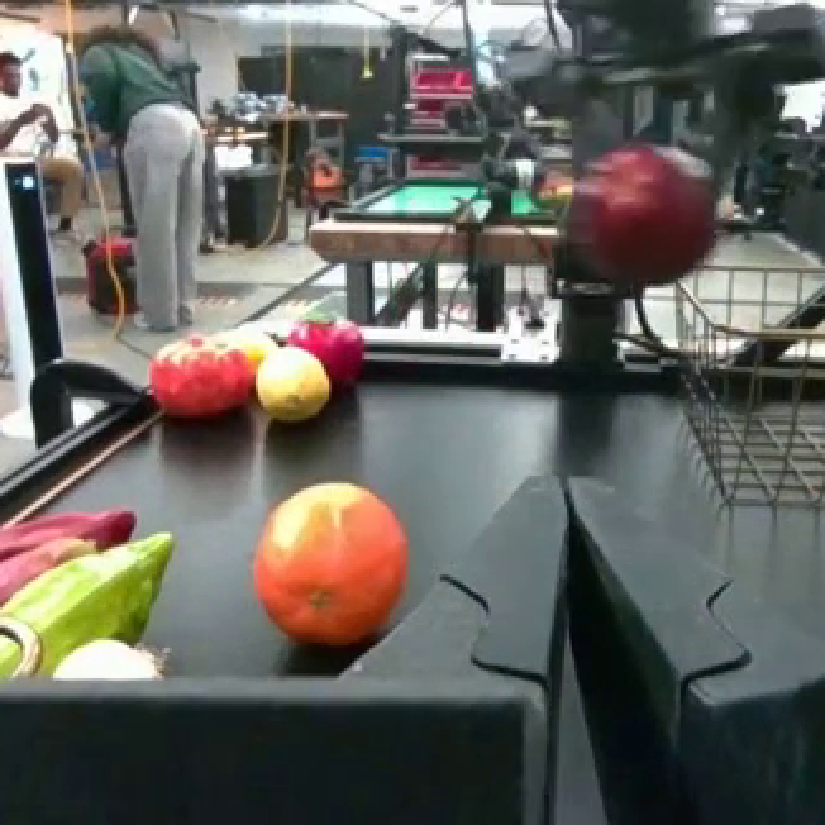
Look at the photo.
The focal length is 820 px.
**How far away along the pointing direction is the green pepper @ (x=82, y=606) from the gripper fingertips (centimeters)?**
around 19.5 cm

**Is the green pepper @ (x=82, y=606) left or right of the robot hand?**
left

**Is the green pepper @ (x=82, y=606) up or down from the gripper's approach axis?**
down

